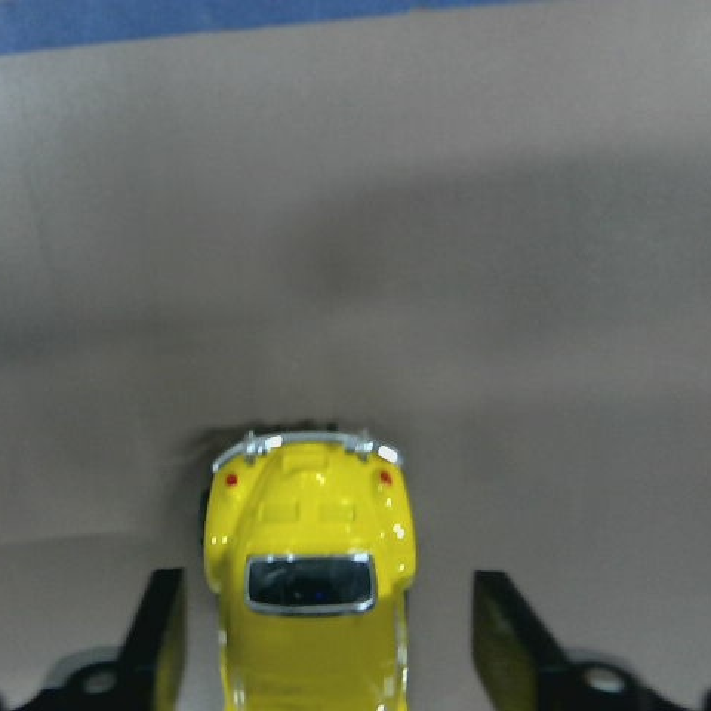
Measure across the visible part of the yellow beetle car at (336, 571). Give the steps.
Actual size ≈ 4.5 cm
Endpoints: (205, 571), (414, 571)
Size in the image = 414 - 205 = 209 px
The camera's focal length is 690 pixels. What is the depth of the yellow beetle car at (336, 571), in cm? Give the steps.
Distance from the camera = focal length · actual size / size in the image = 690 · 4.5 / 209 = 14.9 cm
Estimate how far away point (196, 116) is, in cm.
14.2
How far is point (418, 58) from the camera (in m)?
0.136
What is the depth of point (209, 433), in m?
0.164
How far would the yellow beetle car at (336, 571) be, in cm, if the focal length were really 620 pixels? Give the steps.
Distance from the camera = focal length · actual size / size in the image = 620 · 4.5 / 209 = 13.3 cm
